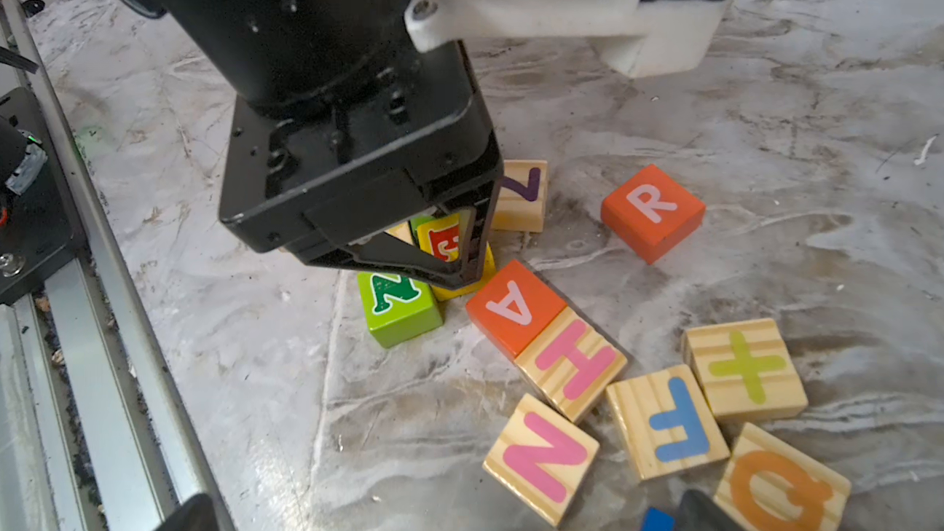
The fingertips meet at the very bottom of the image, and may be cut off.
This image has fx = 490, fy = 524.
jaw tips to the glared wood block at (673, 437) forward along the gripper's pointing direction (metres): 0.055
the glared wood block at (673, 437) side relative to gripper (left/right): right
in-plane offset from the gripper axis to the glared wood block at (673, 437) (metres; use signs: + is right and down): [0.074, 0.039]
